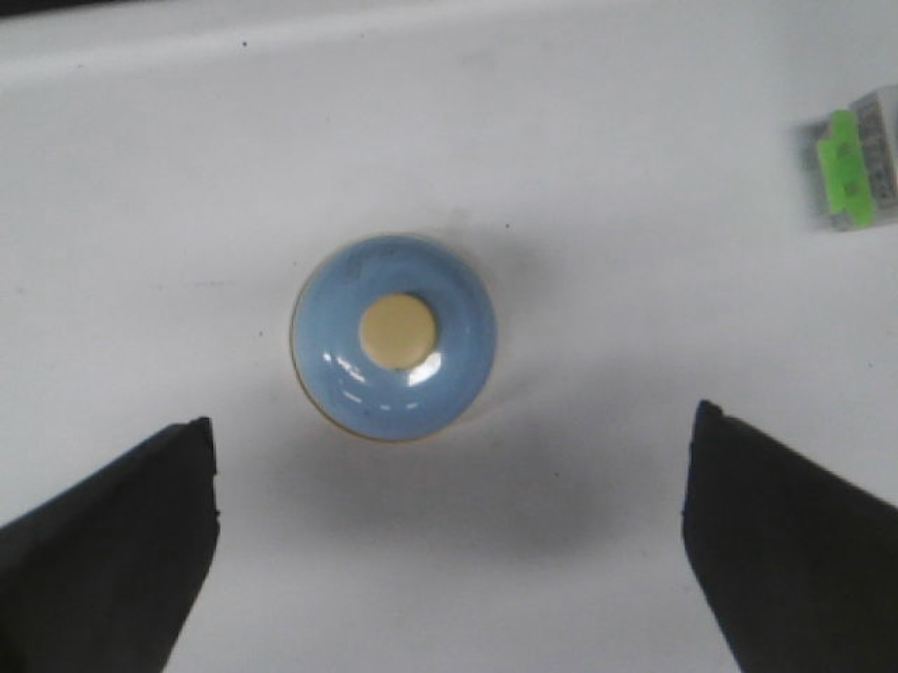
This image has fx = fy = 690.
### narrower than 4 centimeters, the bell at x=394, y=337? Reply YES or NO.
NO

